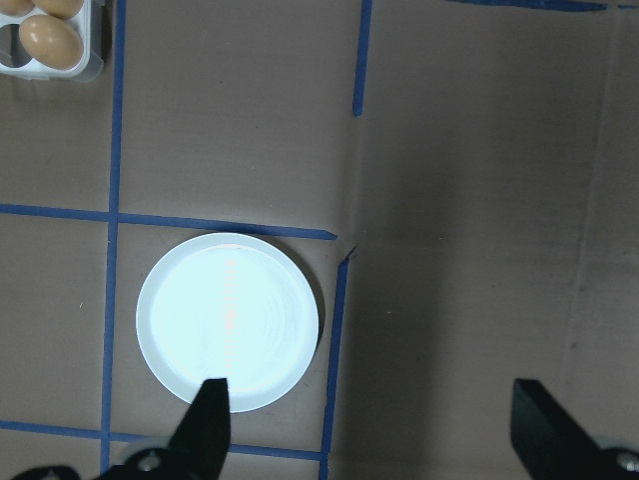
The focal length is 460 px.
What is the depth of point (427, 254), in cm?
46.7
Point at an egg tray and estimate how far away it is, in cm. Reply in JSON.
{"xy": [85, 22], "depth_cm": 42.7}
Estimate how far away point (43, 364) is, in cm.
49.2
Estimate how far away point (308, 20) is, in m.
0.448
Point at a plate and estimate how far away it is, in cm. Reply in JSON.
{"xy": [227, 309], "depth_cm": 47.3}
